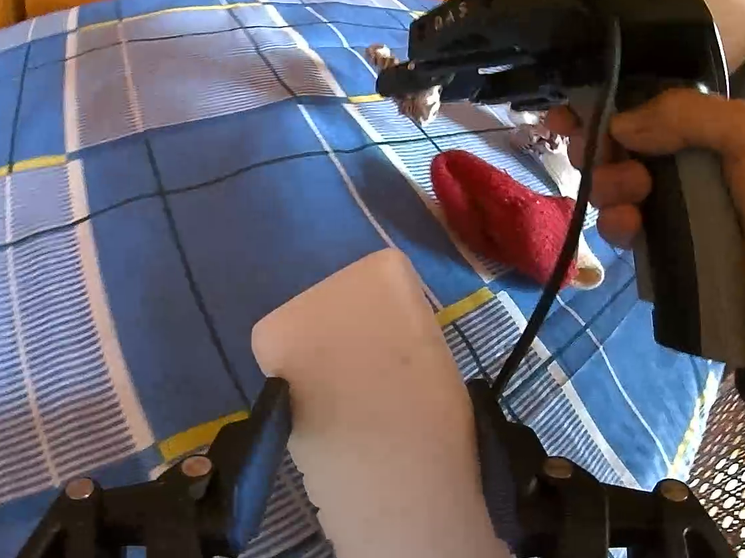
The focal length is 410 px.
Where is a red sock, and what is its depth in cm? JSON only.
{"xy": [517, 227], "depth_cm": 19.3}
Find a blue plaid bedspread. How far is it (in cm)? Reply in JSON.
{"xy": [132, 175], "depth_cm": 17.2}
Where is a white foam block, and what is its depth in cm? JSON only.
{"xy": [384, 423], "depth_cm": 10.3}
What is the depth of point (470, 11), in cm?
11.9
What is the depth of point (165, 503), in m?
0.06
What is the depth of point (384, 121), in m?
0.26
